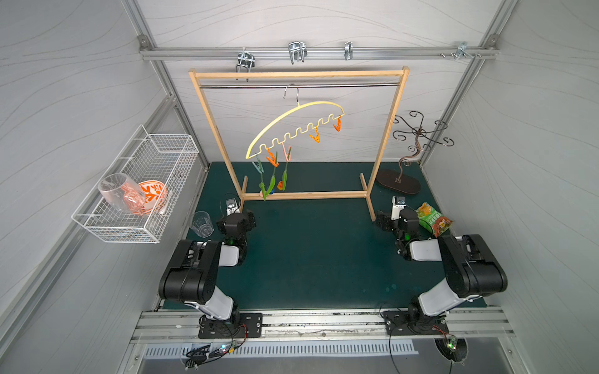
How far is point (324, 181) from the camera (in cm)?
117.1
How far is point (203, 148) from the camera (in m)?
1.19
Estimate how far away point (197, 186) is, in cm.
120.3
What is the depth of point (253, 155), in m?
0.76
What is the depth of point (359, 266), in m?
0.87
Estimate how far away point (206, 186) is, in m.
1.15
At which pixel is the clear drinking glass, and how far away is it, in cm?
(202, 224), 97.1 cm
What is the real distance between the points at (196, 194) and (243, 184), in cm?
27.1
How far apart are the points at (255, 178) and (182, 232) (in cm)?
41.6
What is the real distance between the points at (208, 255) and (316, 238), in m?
0.53
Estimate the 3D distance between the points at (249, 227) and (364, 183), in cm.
59.1
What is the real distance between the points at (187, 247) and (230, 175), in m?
0.46
